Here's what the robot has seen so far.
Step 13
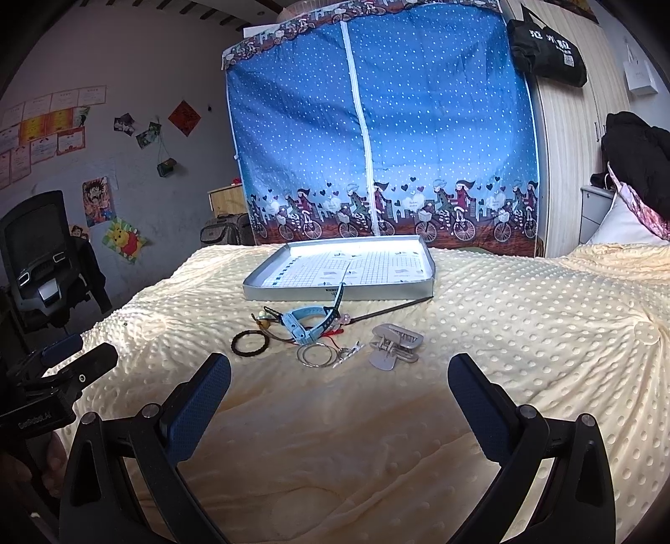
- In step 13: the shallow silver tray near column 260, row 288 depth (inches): 17.9
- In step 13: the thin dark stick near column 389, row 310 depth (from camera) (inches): 15.2
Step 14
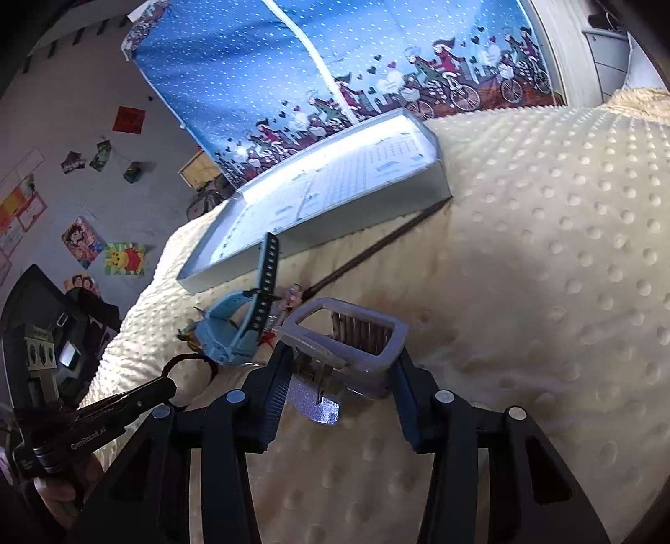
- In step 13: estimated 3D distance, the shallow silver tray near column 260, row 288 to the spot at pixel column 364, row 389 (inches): 11.2
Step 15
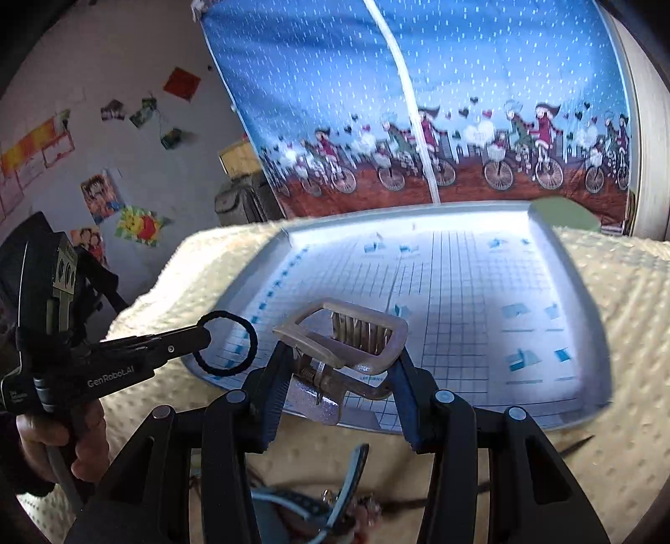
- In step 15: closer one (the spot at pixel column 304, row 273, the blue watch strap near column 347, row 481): blue watch strap near column 347, row 481
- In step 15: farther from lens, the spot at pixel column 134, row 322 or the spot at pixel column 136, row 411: spot at pixel column 134, row 322
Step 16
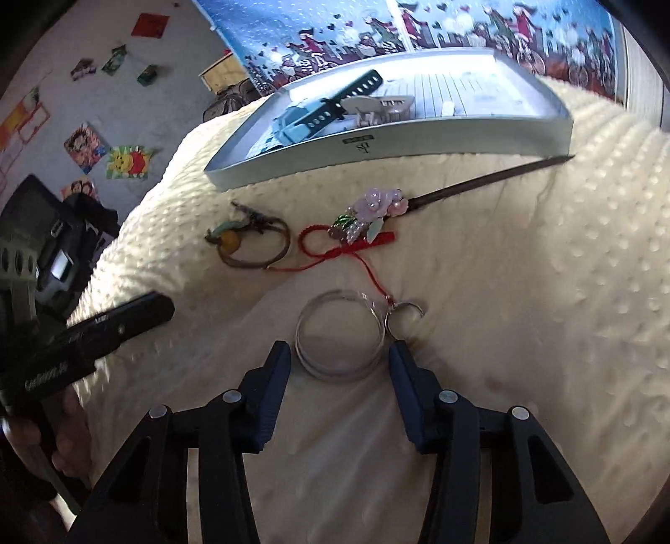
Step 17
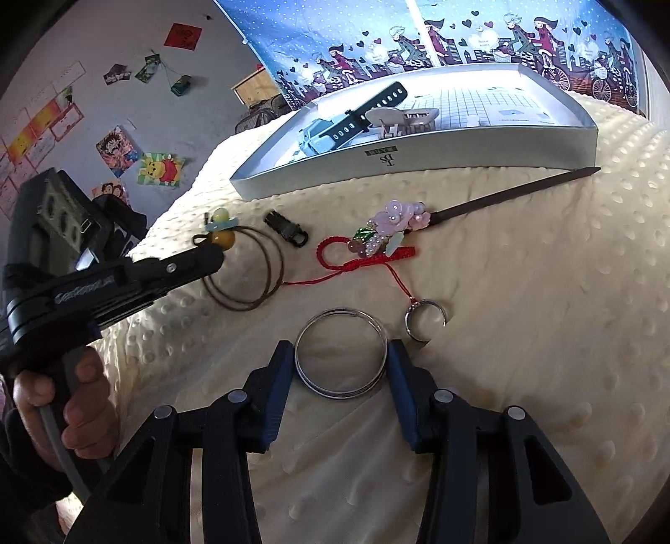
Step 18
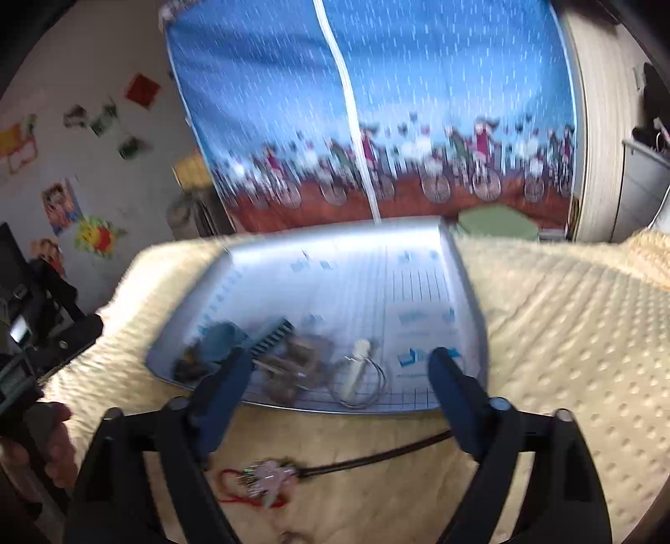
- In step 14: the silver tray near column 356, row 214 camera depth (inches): 7.8
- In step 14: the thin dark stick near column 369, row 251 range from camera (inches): 7.4
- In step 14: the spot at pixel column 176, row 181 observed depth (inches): 79.2
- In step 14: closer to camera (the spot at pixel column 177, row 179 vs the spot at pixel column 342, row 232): spot at pixel column 342, row 232
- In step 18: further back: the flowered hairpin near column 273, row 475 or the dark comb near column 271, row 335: dark comb
